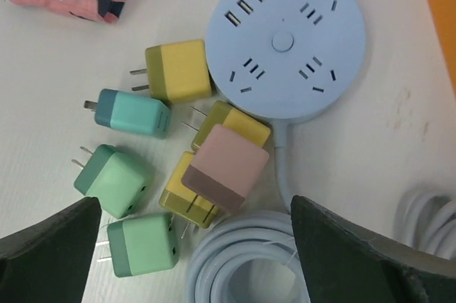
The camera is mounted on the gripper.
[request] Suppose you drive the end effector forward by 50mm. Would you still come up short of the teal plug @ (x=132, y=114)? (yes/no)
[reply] Yes.
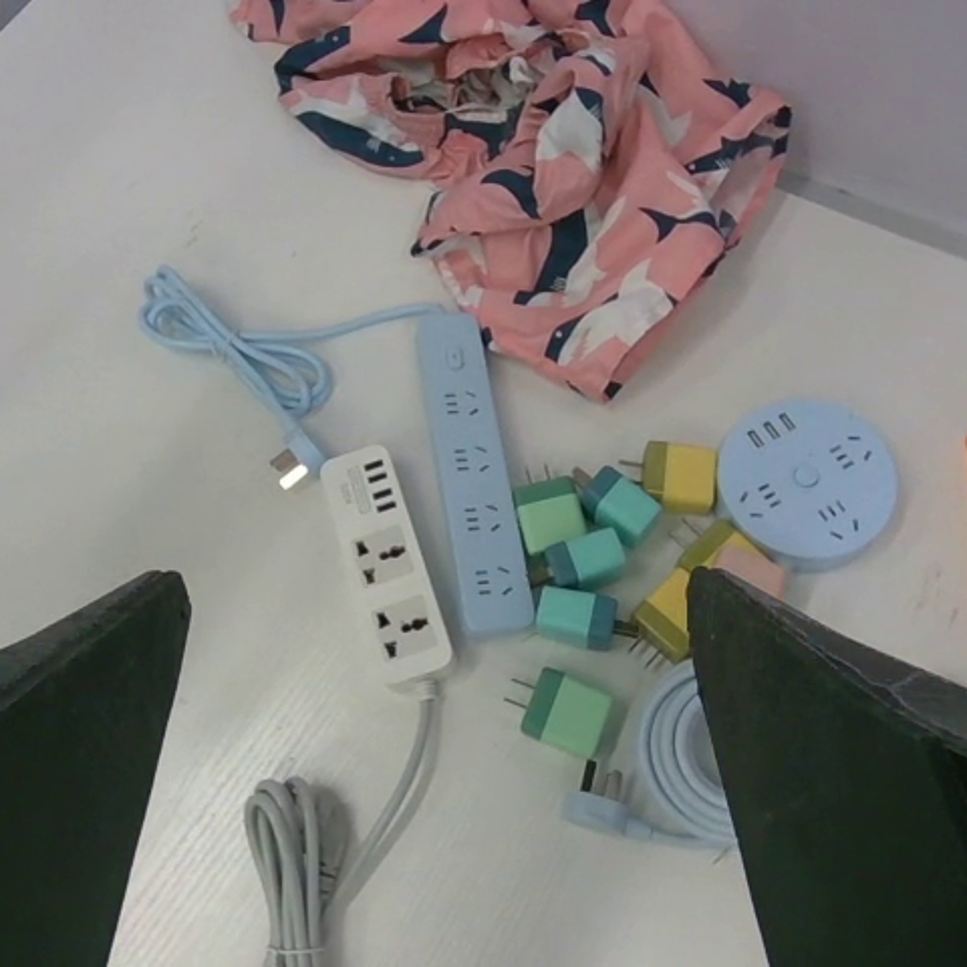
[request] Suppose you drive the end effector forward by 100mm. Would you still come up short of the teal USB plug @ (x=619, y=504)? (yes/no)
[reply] Yes.
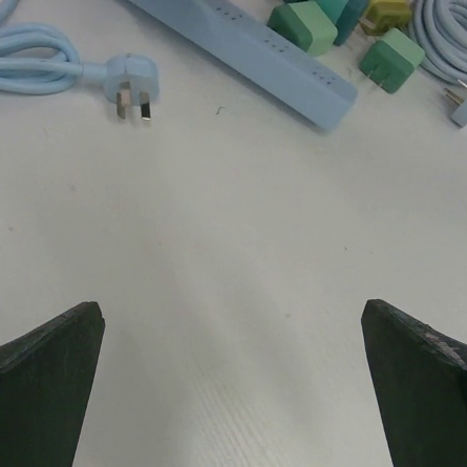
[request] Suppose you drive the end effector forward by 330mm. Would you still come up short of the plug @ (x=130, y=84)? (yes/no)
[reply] No.
